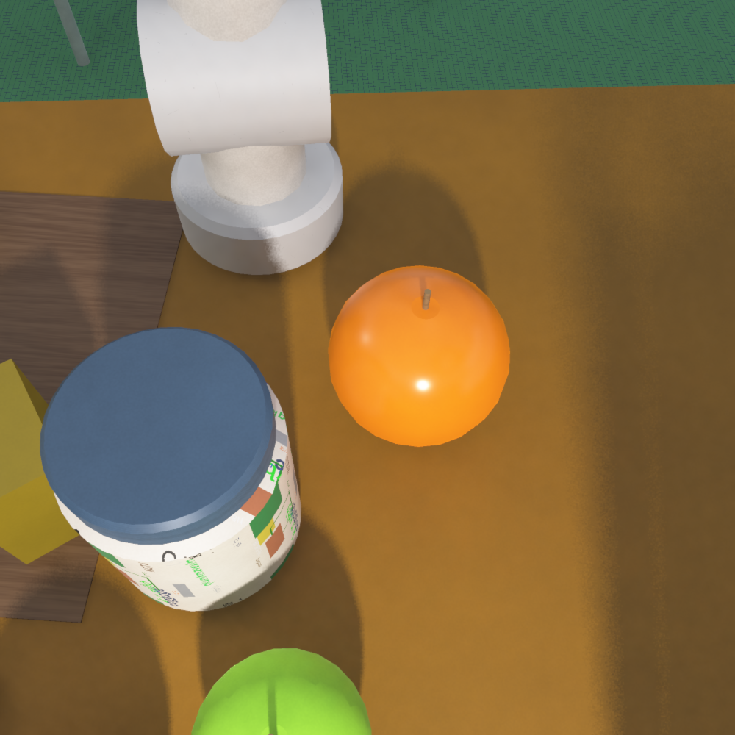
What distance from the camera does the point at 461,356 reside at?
268 millimetres

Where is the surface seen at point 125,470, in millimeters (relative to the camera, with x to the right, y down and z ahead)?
(-72, 31, 210)

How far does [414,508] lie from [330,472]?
0.040 m

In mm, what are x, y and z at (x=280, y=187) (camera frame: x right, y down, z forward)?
(-42, -87, 340)

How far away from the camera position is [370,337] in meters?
0.272

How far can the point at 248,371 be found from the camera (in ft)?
0.748

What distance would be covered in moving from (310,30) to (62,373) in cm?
19.2

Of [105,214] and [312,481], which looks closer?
[312,481]

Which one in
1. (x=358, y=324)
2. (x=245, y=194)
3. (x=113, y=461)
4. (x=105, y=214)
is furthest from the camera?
(x=105, y=214)

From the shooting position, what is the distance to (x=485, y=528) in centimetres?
30.1

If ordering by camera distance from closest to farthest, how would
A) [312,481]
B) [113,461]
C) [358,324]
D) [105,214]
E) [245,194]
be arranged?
[113,461] < [358,324] < [312,481] < [245,194] < [105,214]

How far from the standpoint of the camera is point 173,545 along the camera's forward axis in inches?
8.47

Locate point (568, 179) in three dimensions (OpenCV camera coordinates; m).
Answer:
(0.117, -0.109, 0.408)

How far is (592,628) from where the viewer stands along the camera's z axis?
0.921ft

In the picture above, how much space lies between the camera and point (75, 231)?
381 mm

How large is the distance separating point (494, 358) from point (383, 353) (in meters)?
0.044

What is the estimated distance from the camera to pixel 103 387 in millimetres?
224

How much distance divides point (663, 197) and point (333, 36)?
4.802 feet

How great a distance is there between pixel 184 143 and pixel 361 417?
0.457 feet

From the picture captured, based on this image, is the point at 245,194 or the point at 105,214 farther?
the point at 105,214

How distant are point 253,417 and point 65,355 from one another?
0.544 feet

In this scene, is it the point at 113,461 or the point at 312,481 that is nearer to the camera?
the point at 113,461

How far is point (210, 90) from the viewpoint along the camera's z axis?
281mm
